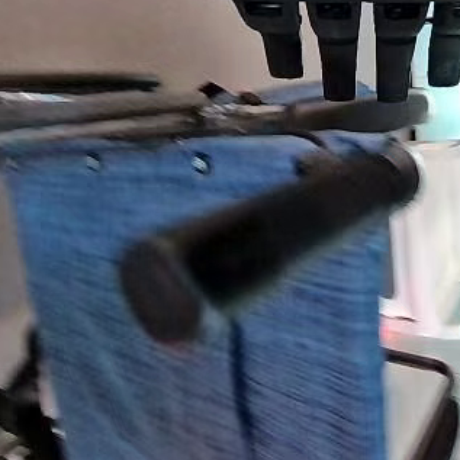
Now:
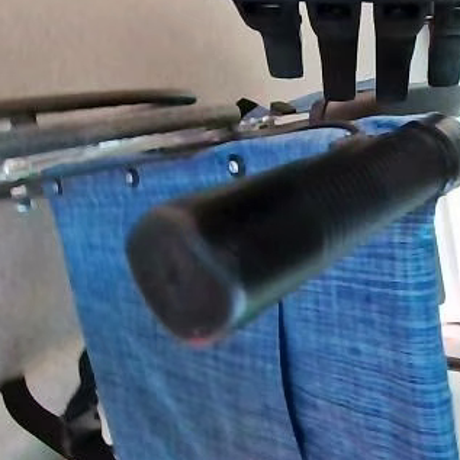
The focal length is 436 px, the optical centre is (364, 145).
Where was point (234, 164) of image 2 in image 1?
[200, 161]
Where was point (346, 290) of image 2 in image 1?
[298, 290]
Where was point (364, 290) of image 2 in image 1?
[316, 292]
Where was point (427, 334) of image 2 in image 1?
[368, 335]
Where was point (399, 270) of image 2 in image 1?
[348, 276]
